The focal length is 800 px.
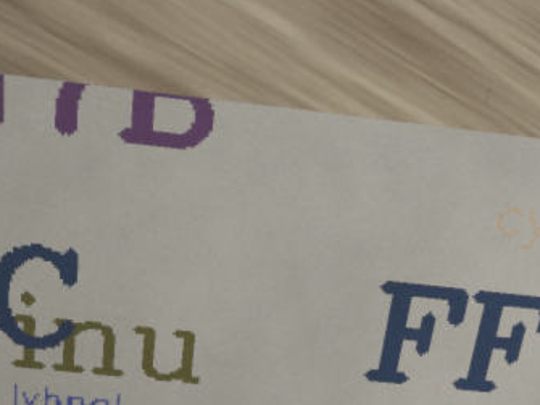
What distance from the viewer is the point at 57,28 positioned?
0.591 ft

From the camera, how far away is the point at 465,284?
201mm

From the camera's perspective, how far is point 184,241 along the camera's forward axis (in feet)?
0.64

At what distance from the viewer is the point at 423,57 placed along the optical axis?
18.4 cm

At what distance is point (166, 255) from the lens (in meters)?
0.20

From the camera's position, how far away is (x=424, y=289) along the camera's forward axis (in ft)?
0.66

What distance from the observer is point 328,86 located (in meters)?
0.18
